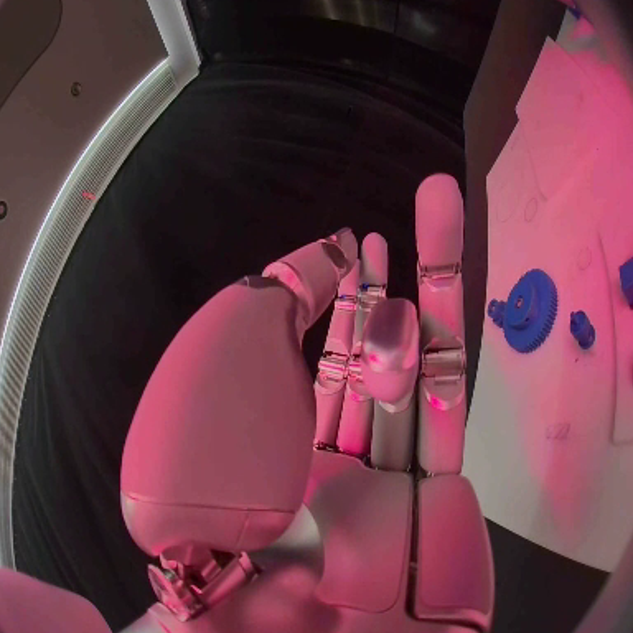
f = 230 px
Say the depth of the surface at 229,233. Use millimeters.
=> About 646 millimeters.
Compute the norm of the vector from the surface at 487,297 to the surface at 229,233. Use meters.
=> About 0.666 meters, straight-line.
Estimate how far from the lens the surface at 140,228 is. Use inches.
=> About 27.6 inches.
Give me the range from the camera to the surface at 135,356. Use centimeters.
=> Roughly 57.9 centimeters.
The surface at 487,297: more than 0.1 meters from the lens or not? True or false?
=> True
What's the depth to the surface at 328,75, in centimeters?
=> The camera is 83.3 centimeters from the surface at 328,75.
